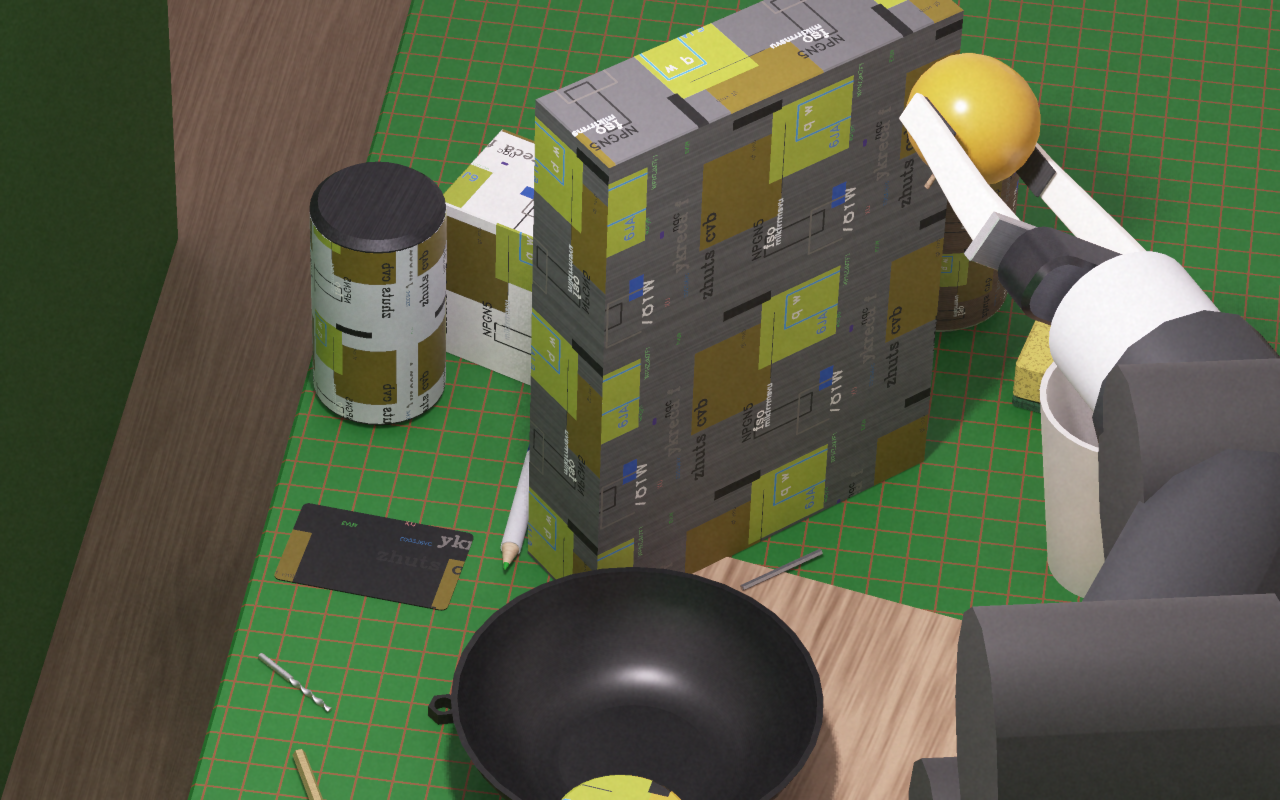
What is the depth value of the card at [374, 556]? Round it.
I'd estimate 2.5 m.
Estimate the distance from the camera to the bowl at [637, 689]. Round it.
The bowl at [637, 689] sits about 2.4 m away.
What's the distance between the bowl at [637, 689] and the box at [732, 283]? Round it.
0.2 m
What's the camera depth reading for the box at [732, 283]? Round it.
About 2.4 m.
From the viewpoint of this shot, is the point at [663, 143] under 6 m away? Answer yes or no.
Yes
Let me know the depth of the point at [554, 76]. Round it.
Approximately 2.8 m.
